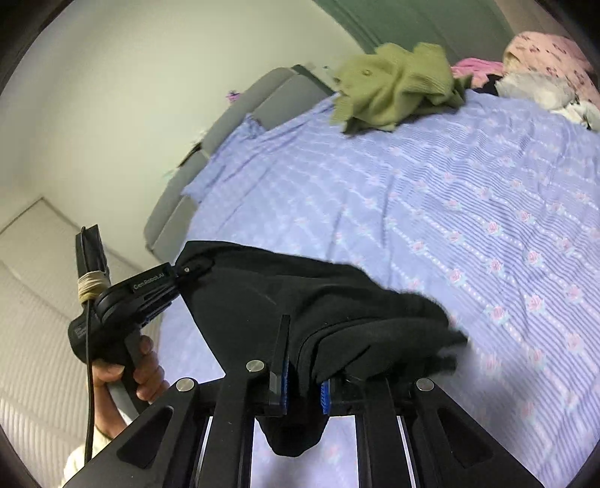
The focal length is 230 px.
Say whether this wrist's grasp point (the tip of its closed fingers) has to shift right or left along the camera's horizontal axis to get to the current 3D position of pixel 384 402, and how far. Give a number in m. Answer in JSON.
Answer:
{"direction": "right", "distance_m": 0.024}

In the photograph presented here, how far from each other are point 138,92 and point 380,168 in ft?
6.619

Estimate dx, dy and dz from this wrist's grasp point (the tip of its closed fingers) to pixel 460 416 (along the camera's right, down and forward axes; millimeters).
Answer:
(46, 11, -83)

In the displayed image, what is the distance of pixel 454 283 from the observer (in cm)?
27.7

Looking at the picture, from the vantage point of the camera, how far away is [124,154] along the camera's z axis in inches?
54.62

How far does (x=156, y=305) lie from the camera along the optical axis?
178 mm

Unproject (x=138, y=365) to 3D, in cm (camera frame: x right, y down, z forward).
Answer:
(-14.6, 9.3, 15.0)

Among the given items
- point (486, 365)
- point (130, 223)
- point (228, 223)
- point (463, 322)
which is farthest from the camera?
point (130, 223)

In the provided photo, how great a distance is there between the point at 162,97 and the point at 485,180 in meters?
2.090

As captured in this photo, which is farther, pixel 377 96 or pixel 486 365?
pixel 377 96

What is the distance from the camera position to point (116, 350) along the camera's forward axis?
141 millimetres

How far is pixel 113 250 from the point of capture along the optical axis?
1765mm

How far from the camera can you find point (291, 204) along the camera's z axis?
69.1cm

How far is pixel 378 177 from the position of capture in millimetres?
491

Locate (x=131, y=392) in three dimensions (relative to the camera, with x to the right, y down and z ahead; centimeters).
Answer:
(-15.0, 11.6, 13.5)

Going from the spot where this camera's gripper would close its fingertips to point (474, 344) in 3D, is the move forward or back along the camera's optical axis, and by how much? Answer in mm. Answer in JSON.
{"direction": "forward", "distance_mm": 90}

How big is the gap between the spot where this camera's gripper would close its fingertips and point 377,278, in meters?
0.275

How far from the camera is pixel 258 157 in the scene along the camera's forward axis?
3.712 ft

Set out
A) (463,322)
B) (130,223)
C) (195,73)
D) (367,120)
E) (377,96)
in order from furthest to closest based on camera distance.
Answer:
(130,223) > (195,73) > (367,120) > (377,96) > (463,322)

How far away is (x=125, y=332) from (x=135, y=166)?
6.675 feet

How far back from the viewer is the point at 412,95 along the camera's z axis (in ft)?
1.445

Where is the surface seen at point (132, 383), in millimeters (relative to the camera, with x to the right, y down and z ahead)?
(-151, 109, 141)

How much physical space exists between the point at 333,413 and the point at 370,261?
354mm

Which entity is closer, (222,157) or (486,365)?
(486,365)

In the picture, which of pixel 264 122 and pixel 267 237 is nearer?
pixel 267 237

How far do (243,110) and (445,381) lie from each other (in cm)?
173.1

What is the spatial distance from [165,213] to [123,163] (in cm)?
67.6
